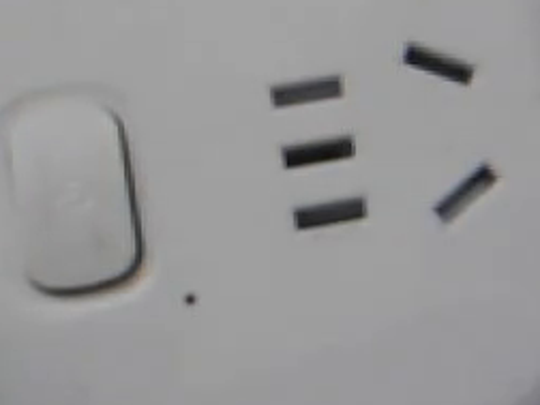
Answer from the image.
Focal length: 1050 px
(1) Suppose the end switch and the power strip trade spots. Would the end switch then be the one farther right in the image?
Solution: yes
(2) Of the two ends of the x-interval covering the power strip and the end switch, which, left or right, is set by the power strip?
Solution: right
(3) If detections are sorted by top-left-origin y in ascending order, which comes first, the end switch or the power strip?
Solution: the power strip
